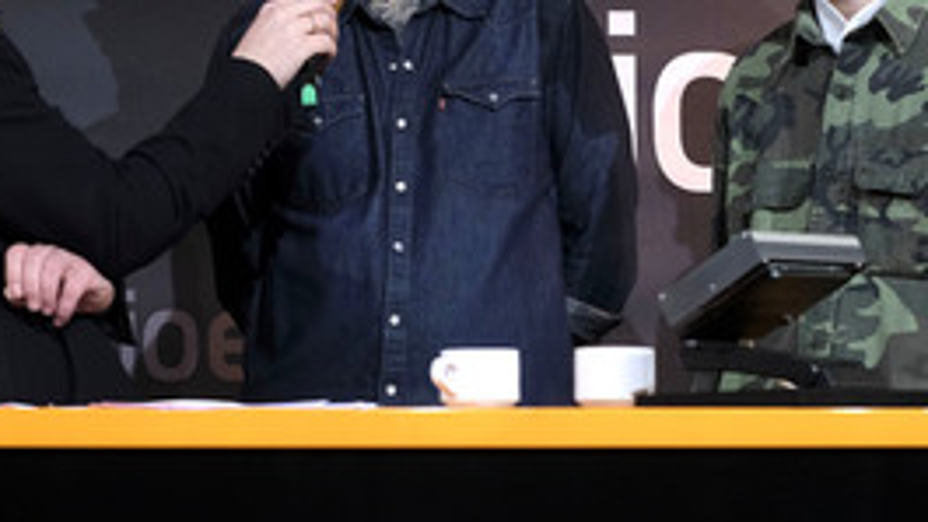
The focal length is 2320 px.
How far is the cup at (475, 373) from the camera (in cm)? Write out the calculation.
Opposite edges: (430, 375), (521, 375)
Physical size: about 9.1 cm
Apparent size = 521 - 430 = 91 px
Distance from the camera = focal length * physical size / apparent size = 2320 * 9.1 / 91 = 232.0 cm
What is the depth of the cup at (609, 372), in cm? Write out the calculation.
Opposite edges: (573, 375), (655, 375)
Physical size: about 8.2 cm
Apparent size = 655 - 573 = 82 px
Distance from the camera = focal length * physical size / apparent size = 2320 * 8.2 / 82 = 232.0 cm
